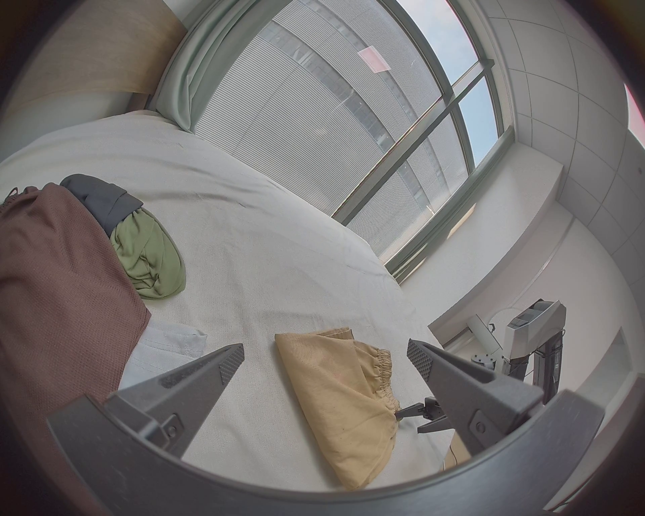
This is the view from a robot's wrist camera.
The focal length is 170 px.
The camera sees the surface at x=242, y=112 at a depth of 79 centimeters.
As the crow flies, the surface at x=242, y=112 to the surface at x=472, y=290 is 253 centimeters.
In camera coordinates, the surface at x=309, y=103 has a depth of 89 centimeters.
In the real scene, the surface at x=472, y=293 and the surface at x=242, y=352 are separated by 233 centimeters, point to point.
Out of the surface at x=242, y=352 and the surface at x=395, y=180, the one further from the camera is the surface at x=395, y=180.
Going straight from the surface at x=330, y=193 to the surface at x=395, y=180 covers 62 centimeters.
The distance between the lens and the surface at x=330, y=193 is 141 centimeters.
